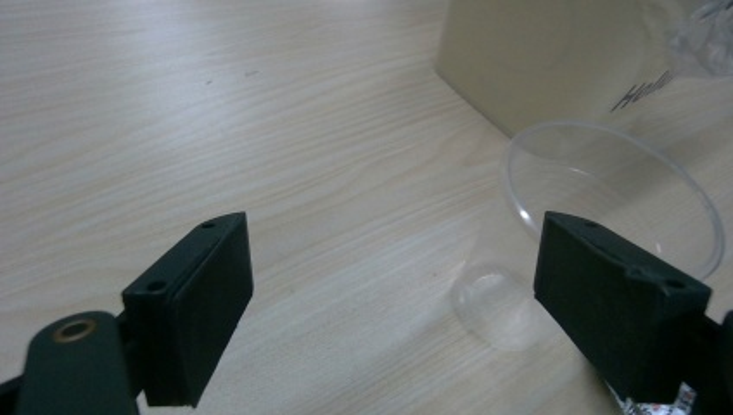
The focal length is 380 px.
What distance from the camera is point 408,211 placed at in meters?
0.226

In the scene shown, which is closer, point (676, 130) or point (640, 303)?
point (640, 303)

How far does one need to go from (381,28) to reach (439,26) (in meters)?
0.061

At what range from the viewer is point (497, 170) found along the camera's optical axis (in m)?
0.255

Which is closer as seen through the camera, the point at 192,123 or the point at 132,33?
the point at 192,123

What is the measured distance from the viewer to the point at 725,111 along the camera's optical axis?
33.0 cm

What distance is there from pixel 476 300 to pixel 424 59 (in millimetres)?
232

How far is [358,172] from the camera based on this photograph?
0.792 ft

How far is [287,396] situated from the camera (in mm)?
161

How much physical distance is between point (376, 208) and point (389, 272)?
0.139ft

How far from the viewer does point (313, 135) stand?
25.6 cm

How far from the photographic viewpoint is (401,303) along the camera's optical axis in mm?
191

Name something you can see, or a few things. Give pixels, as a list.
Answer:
- cup (605, 185)

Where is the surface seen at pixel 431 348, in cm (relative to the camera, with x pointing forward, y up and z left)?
(17.9, -6.8, -3.2)

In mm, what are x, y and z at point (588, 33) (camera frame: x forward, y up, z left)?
(200, 93, -121)

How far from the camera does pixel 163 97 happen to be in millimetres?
264

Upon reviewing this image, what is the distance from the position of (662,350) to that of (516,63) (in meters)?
0.222

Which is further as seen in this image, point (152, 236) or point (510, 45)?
point (510, 45)
